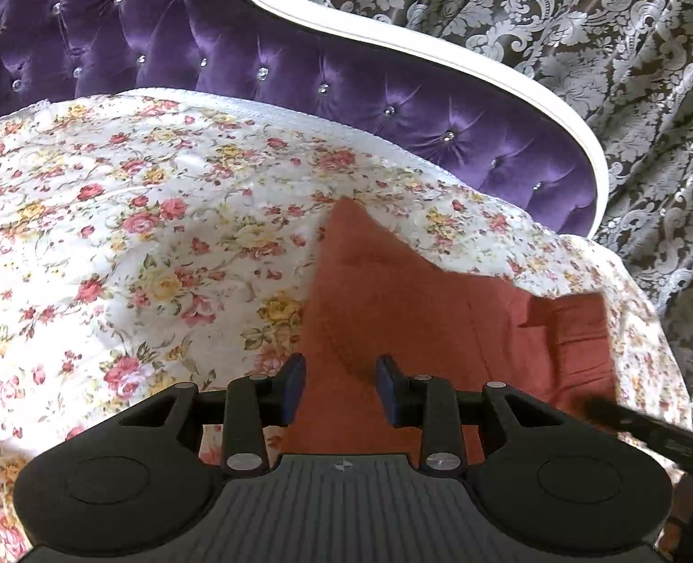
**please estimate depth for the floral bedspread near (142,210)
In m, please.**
roughly 0.252 metres

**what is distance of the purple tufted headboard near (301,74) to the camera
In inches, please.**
roughly 17.0 inches

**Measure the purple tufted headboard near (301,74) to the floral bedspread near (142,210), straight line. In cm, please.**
roughly 32.2 centimetres

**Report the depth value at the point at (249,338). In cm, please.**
roughly 21.9 centimetres

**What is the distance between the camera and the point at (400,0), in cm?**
roughly 38.1 centimetres

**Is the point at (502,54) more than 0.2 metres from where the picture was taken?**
yes

